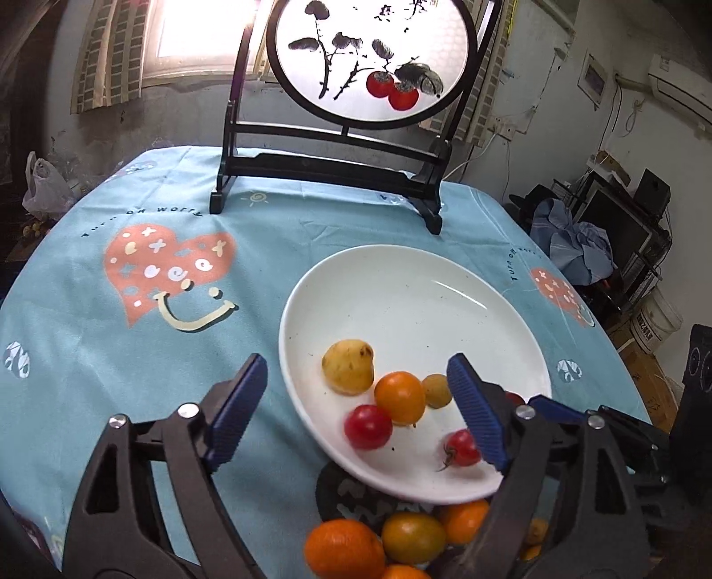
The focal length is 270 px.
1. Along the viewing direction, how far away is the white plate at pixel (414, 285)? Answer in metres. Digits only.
0.300
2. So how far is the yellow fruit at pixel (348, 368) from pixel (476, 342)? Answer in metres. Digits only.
0.158
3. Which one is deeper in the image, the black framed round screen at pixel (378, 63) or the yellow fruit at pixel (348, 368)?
black framed round screen
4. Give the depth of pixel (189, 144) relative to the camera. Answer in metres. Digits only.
0.804
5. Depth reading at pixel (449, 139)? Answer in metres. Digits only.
0.398
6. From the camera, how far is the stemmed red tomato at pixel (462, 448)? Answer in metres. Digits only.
0.153
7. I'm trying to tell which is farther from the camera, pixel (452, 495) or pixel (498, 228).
pixel (498, 228)
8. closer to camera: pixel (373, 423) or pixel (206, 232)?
pixel (373, 423)
